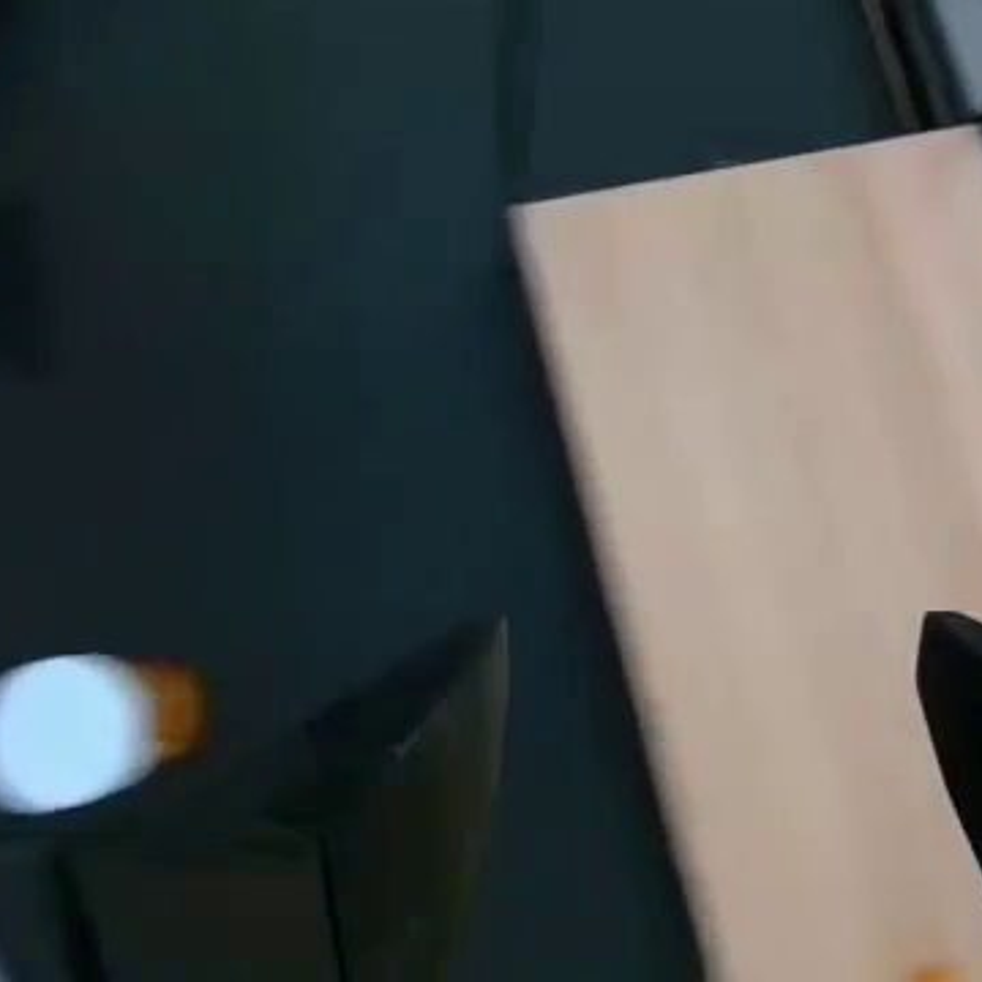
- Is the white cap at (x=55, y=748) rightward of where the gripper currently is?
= No.
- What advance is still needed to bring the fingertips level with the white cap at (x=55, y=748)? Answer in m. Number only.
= 0.124
